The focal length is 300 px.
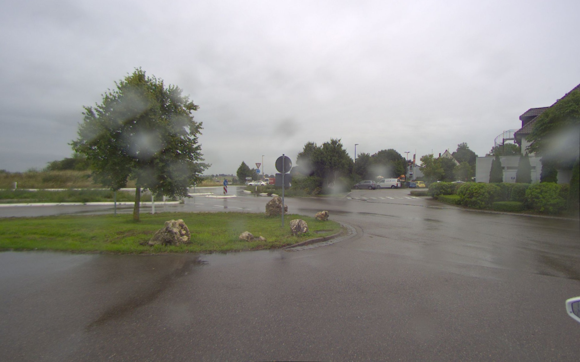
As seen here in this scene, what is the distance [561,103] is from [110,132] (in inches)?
992

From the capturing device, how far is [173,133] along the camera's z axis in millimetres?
11886

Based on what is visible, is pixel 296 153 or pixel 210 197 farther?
pixel 296 153

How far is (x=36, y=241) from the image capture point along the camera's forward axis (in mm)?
6659

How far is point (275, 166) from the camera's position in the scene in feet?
34.8

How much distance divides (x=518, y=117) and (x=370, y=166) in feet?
85.5

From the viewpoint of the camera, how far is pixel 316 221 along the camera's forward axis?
10.9 m

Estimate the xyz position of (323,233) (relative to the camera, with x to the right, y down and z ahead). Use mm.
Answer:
(841, 1295, 8020)

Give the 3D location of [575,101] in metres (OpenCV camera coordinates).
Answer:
(17.57, -4.87, 18.47)

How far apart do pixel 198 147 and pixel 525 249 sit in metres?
11.1

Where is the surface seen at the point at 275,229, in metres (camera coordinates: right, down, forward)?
(-0.52, 1.41, 9.52)

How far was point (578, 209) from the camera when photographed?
1554 cm

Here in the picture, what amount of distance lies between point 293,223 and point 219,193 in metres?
23.3

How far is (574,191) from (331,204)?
1290 cm

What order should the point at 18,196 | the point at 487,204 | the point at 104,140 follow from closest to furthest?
the point at 104,140, the point at 487,204, the point at 18,196

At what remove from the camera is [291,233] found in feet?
26.4

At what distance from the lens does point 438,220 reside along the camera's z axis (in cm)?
1225

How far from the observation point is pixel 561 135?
18770mm

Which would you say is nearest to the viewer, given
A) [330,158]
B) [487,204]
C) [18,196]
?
[487,204]

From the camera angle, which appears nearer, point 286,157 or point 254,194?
point 286,157

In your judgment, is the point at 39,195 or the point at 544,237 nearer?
the point at 544,237

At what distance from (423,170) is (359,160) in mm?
29055

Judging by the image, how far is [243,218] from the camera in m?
13.4
